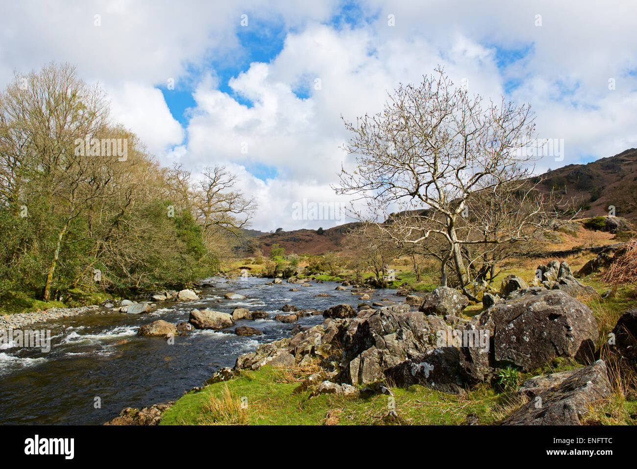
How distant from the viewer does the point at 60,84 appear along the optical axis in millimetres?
22141

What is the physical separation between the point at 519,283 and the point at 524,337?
22.0ft

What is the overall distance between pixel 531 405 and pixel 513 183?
1156 centimetres

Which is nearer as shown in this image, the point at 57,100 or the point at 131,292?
the point at 57,100

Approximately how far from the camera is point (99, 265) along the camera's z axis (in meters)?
22.0

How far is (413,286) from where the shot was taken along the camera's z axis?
33.6 m

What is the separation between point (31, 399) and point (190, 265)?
22461 millimetres

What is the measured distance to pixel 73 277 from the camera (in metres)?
20.6

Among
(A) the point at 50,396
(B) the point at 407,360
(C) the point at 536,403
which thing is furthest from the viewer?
(A) the point at 50,396

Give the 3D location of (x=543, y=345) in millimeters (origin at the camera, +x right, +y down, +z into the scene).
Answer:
(3775, 1857, 5109)

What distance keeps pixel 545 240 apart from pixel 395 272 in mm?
22051

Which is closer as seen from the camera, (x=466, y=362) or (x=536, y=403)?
(x=536, y=403)

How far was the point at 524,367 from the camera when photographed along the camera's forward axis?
5.12 meters

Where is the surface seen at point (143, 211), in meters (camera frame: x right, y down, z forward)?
(-14.93, -1.92, 25.97)

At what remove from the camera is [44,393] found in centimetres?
906

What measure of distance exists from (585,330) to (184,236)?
3214cm

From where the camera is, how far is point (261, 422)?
5.55 meters

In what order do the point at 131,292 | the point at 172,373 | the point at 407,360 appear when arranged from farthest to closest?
the point at 131,292, the point at 172,373, the point at 407,360

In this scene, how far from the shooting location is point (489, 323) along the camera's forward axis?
5.70 meters

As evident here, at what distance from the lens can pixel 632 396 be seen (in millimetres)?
3795

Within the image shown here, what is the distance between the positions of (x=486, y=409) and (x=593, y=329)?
8.00ft

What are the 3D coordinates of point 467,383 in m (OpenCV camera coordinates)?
(2.62, 2.62, 5.36)
